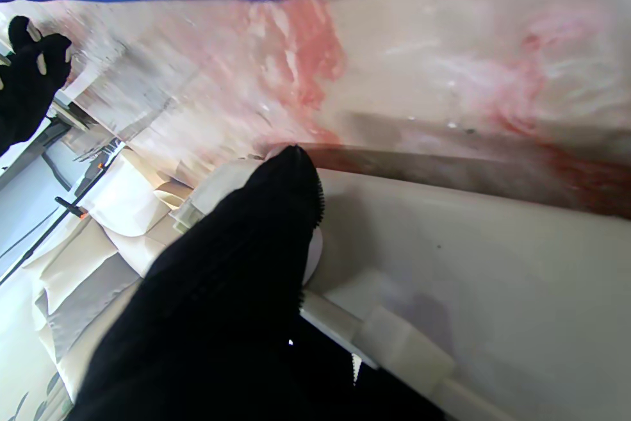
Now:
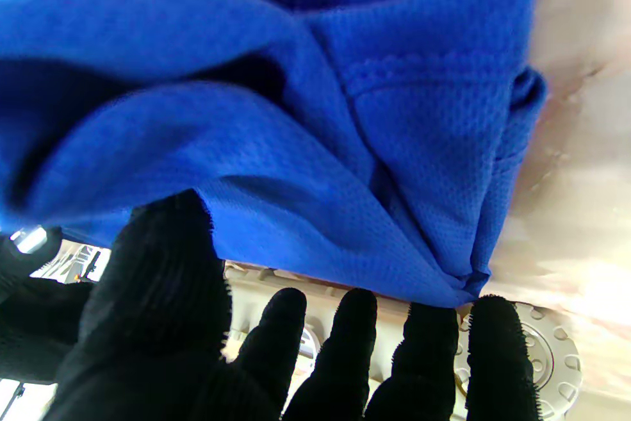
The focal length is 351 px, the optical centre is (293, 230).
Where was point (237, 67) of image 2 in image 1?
moved
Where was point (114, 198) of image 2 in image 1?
moved
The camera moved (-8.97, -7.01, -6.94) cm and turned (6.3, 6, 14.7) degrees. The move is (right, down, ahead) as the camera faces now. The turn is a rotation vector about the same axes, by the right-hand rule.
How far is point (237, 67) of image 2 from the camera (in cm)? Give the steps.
Match in image 1: it moved, so can't triangulate
Depth ≈ 5.8 cm
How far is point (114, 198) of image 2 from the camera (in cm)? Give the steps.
Match in image 1: it moved, so can't triangulate
Depth ≈ 6.5 cm
